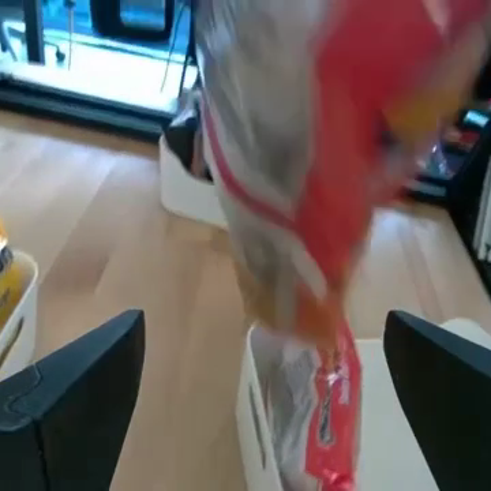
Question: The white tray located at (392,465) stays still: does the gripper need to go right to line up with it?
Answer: yes

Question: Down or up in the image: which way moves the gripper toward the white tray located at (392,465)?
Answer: down

